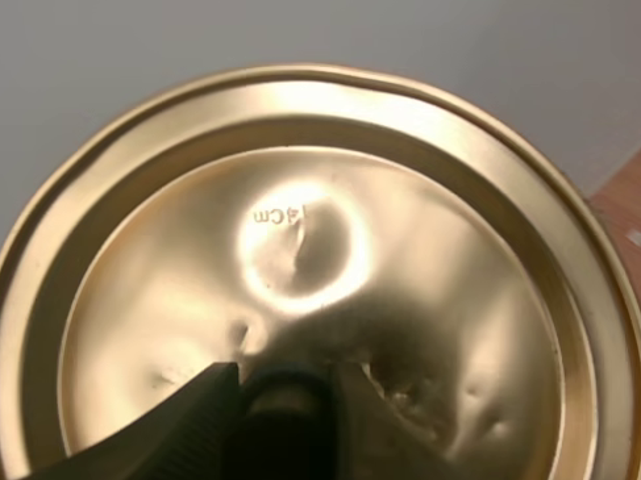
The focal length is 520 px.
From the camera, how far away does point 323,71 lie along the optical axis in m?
0.13

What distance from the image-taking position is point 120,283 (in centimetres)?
14.0

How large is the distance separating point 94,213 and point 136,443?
73mm

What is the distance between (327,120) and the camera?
13.2cm

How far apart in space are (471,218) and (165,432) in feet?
0.30

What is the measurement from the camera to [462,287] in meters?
0.14

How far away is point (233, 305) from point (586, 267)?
0.09 m

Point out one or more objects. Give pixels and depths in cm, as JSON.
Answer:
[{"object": "round gold metal lid", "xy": [306, 243], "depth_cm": 13.6}]

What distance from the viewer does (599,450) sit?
0.422 ft

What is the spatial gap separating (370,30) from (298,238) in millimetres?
187

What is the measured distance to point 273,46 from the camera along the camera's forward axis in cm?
25.8

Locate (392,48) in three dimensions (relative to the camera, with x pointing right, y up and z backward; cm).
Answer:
(4.1, 10.9, -29.2)

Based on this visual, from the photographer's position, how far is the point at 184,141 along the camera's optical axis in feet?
0.44

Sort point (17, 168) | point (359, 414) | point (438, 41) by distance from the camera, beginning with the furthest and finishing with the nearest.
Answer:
1. point (438, 41)
2. point (17, 168)
3. point (359, 414)

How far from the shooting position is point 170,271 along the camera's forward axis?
138mm

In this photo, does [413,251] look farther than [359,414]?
Yes

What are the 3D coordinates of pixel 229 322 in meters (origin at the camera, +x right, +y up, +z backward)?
(-0.024, -0.022, -0.137)

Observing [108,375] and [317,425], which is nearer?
[317,425]
